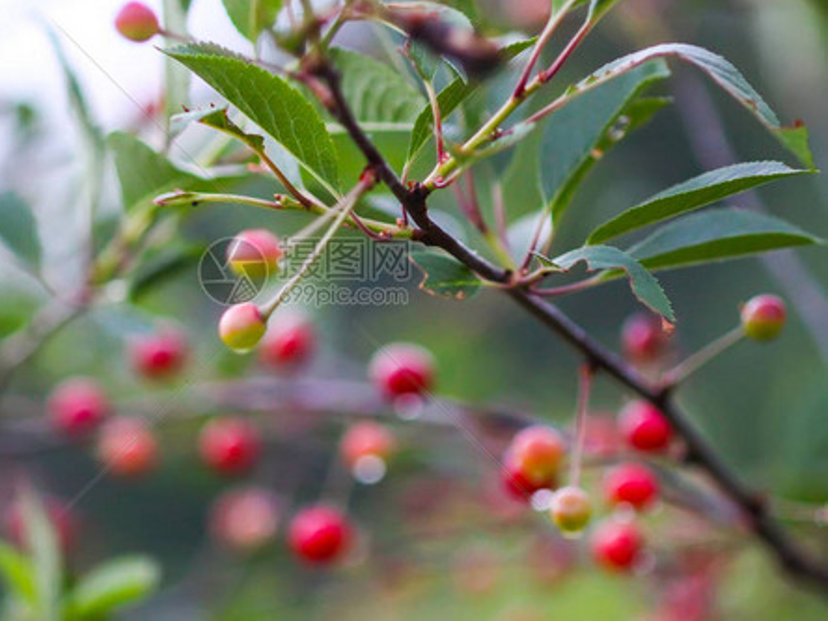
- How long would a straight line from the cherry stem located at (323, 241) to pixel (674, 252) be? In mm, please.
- Roughly 96 mm
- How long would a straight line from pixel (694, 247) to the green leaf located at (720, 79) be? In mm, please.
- Roughly 63 mm
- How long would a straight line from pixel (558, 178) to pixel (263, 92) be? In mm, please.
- Roughly 89 mm
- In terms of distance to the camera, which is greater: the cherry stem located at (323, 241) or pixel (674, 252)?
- Pixel (674, 252)
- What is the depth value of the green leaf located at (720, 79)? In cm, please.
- Roughly 28.1 cm
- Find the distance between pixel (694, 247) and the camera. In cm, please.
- Roughly 33.4 cm
